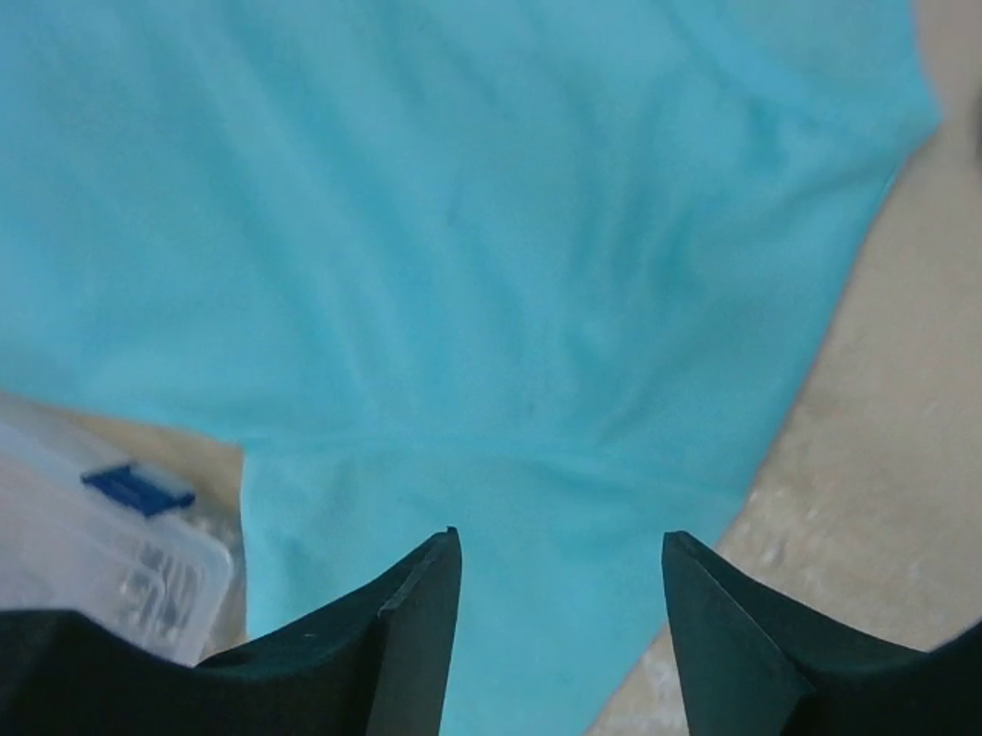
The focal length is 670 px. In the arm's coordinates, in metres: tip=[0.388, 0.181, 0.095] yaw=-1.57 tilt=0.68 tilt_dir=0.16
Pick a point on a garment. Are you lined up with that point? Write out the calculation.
Garment: pixel (427, 244)
Going straight down, the gripper lands at: (595, 462)
Gap right in the image ≈ -0.058 m
Gap up in the image ≈ 0.077 m
Image right, in the arm's axes = (cos(yaw), sin(yaw)) = (cos(-1.57), sin(-1.57)) = (0.001, -1.000)
Image up, in the arm's axes = (-sin(yaw), cos(yaw)) = (1.000, 0.001)
Move = gap right * image right + gap up * image up = -0.058 * (0.001, -1.000) + 0.077 * (1.000, 0.001) = (0.077, 0.058) m
Target = tip + move = (0.388, 0.181) + (0.077, 0.058) = (0.465, 0.239) m
Length of the move = sqrt(0.077^2 + 0.058^2) = 0.096 m
Lined up (within 0.02 m)? 0.096 >= 0.02, so no
